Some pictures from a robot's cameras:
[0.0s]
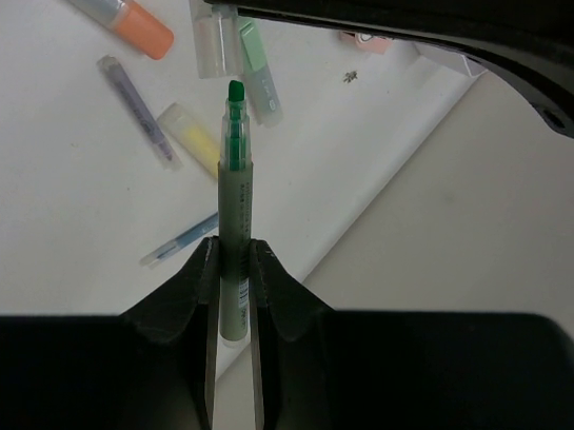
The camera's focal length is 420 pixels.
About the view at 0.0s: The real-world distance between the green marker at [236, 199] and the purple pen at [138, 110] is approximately 8.2 inches.
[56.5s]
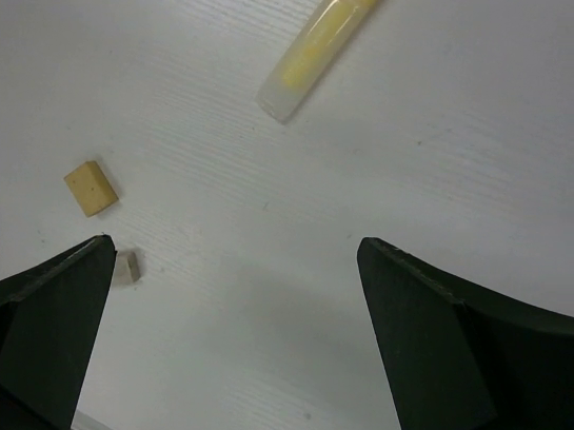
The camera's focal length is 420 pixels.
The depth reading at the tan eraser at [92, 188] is 10.8 inches.
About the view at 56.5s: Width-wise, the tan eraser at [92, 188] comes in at 1.0 inches.
